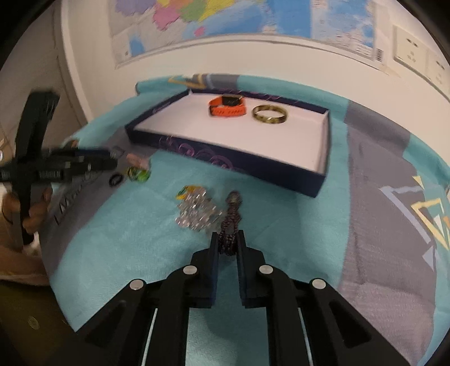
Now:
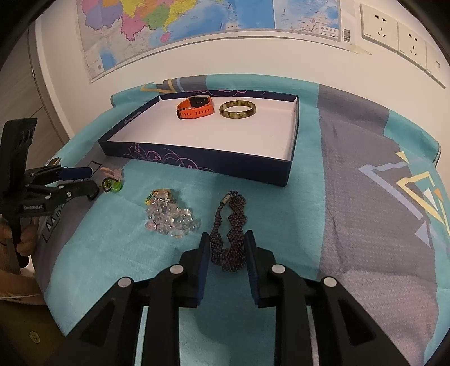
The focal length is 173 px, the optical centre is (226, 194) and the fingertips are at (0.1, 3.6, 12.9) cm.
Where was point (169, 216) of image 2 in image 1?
[203, 214]
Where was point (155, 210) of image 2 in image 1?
[188, 206]
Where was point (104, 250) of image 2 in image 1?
[126, 242]
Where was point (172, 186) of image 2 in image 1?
[206, 184]
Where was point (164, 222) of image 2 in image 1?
[199, 220]
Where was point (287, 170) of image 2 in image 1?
[319, 183]
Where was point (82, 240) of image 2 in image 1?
[101, 228]
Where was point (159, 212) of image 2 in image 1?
[191, 209]
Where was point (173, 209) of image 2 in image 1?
[208, 207]
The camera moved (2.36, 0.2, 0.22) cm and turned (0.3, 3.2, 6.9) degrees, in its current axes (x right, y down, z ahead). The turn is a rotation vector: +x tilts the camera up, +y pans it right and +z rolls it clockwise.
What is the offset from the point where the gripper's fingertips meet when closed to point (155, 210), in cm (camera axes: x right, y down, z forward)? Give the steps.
Match in image 1: (188, 206)
Lens distortion: too large to triangulate
Depth ≈ 14.6 cm
Right of the camera ≈ -6.4 cm
Down from the camera ≈ 1.4 cm
Offset = (right, down, depth) − fingertips = (-6.4, 1.4, 14.6) − (0.1, 3.6, 12.9) = (-6.5, -2.2, 1.7) cm
Is that point where the fingertips would close? no
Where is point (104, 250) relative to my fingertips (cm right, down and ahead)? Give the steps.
Match in image 1: (126, 242)
Lens distortion: too large to triangulate
Depth ≈ 13.3 cm
Right of the camera ≈ -12.1 cm
Down from the camera ≈ 5.5 cm
Offset = (right, down, depth) − fingertips = (-12.1, 5.5, 13.3) − (0.1, 3.6, 12.9) = (-12.2, 1.9, 0.4) cm
Is that point where the fingertips would close? no
